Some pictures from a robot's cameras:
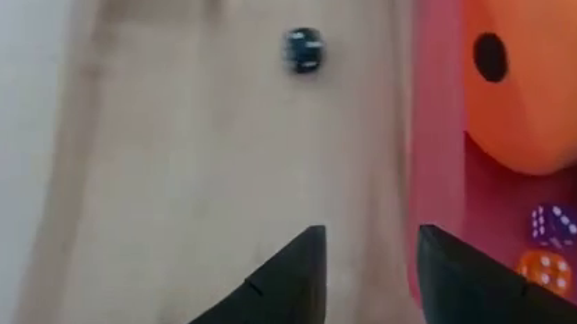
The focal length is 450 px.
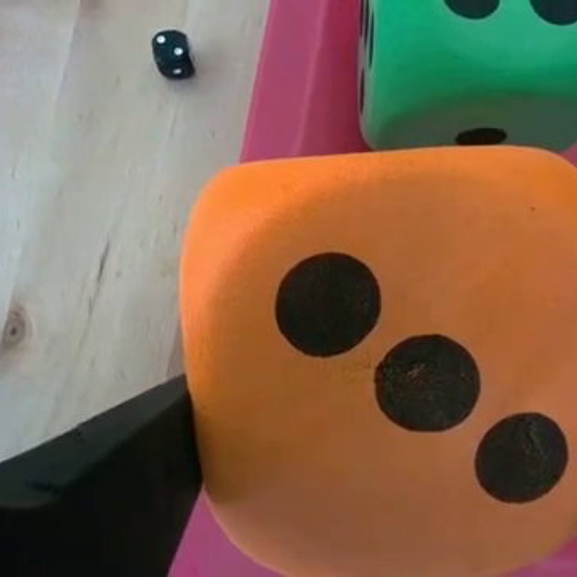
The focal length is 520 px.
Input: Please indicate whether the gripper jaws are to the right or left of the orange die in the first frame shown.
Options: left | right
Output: left
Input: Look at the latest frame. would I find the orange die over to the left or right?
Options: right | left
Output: right
